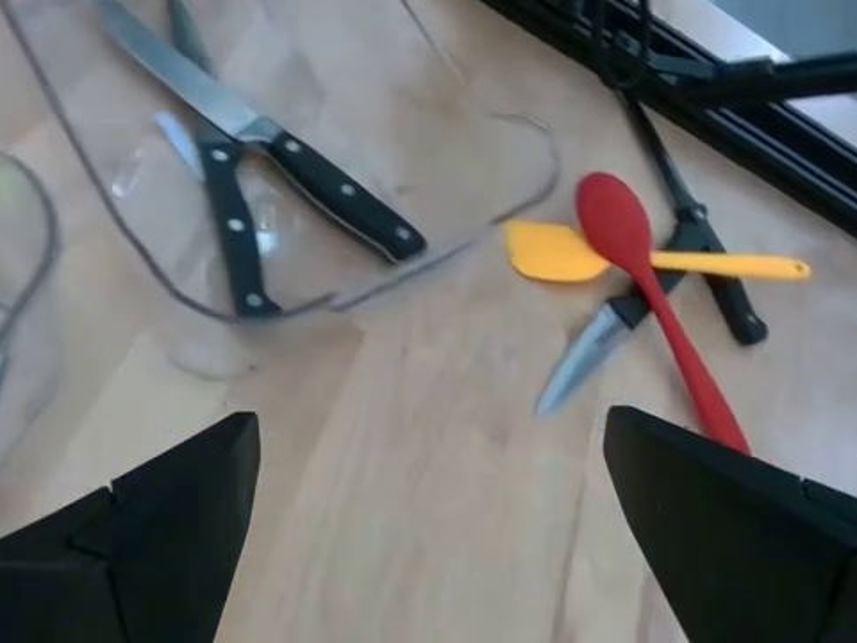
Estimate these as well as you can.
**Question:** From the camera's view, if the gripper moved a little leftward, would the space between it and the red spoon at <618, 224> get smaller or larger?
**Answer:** larger

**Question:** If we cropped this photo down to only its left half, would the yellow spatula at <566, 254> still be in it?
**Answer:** no

